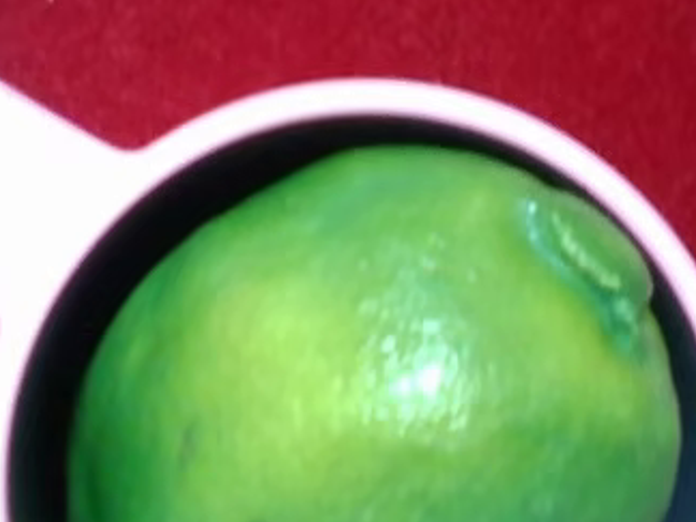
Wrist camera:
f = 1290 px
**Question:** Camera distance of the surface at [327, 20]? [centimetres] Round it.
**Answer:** Close to 21 centimetres.

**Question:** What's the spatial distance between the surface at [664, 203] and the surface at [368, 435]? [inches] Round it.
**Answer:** 4 inches

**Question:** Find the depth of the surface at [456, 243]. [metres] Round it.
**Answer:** Roughly 0.14 metres from the viewpoint.

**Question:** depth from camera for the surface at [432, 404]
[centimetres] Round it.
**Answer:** It's 13 centimetres away.

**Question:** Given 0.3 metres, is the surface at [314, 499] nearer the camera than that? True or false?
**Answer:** true

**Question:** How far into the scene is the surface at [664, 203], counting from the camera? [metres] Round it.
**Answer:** 0.22 metres from the camera.

